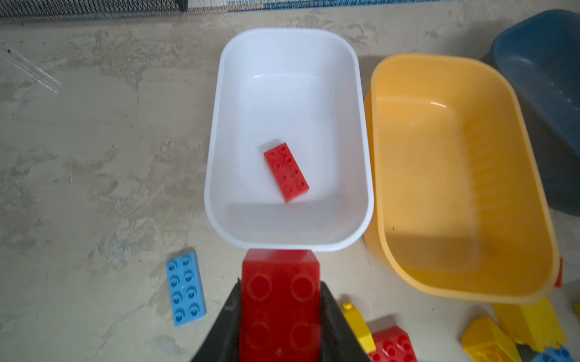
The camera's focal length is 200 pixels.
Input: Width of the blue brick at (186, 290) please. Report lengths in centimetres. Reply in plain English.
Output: About 3.4 cm.
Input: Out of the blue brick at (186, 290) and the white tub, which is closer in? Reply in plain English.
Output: The blue brick, by the look of it.
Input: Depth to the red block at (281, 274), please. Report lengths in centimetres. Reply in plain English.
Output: About 8.0 cm from the camera.
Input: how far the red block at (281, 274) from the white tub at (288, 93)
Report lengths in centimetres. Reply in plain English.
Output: I get 26.5 cm.
